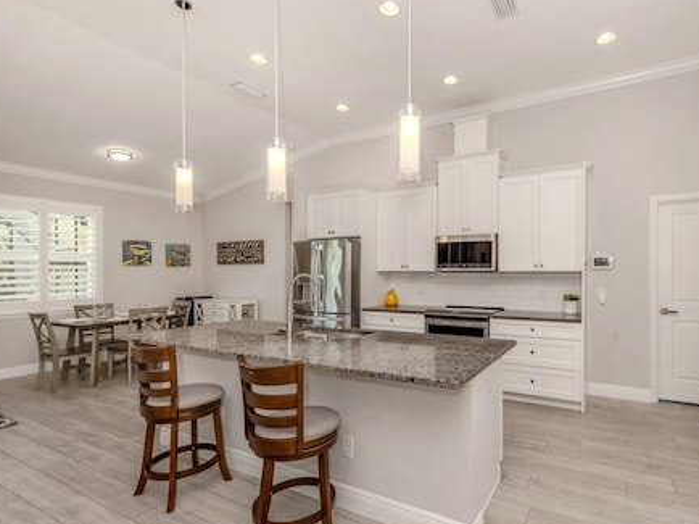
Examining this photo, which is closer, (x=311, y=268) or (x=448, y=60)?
(x=448, y=60)

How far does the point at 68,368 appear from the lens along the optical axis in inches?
203

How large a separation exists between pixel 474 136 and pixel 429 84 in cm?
78

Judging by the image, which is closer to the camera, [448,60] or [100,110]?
[448,60]

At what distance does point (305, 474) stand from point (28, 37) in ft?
14.4

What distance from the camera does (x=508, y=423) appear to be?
323 cm

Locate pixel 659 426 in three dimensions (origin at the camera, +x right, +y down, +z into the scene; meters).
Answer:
(2.67, 1.41, 2.98)

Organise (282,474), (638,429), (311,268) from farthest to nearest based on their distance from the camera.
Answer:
(311,268) > (638,429) > (282,474)

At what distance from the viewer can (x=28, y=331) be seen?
18.9 ft

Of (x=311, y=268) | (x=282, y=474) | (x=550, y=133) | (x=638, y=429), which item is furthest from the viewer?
(x=311, y=268)

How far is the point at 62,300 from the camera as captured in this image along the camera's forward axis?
19.9 feet

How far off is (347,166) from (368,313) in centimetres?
229

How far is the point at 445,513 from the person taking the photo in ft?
5.83

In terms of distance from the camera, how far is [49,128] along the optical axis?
5118mm

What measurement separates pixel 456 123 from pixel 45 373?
21.0 feet

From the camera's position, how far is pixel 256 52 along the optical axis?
3886 millimetres

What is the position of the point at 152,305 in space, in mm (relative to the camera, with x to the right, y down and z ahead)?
(-3345, 796, 7112)

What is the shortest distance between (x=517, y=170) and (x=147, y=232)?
6.03 meters

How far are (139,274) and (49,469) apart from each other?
4545 mm

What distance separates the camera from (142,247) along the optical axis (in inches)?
276

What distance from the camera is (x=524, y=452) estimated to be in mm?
2681

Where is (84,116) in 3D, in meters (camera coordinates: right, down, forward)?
(-3.01, -1.64, 5.01)
